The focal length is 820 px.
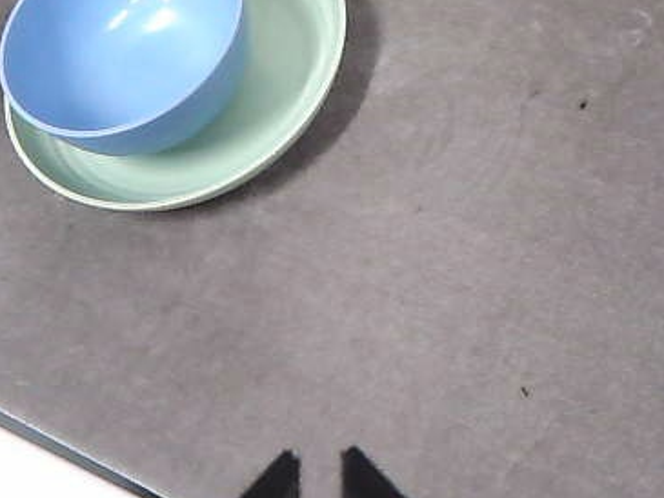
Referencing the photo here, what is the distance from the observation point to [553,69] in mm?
422

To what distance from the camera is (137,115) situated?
18.06 inches

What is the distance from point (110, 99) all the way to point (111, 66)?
0.86 inches

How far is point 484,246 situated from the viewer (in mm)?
387

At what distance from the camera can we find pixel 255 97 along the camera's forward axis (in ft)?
1.485

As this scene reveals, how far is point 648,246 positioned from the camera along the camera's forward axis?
36.9cm

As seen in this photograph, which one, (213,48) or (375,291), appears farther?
(213,48)

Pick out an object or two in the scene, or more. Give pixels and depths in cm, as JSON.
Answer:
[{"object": "plate", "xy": [293, 29], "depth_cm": 46.4}, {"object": "bowl", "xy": [122, 35], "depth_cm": 47.3}]

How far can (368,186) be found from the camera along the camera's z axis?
0.416 meters

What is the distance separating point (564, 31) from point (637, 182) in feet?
0.316

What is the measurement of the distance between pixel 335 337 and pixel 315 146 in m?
0.109

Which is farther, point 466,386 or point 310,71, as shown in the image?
point 310,71

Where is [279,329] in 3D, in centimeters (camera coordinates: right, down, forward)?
(-2.5, 3.9, 39.1)

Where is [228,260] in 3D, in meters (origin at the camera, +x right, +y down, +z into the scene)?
(-0.053, 0.006, 0.415)

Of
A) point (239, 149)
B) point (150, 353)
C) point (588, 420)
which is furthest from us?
point (239, 149)

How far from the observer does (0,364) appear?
418 mm

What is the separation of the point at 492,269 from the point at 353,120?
114mm

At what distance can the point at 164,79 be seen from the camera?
0.464m
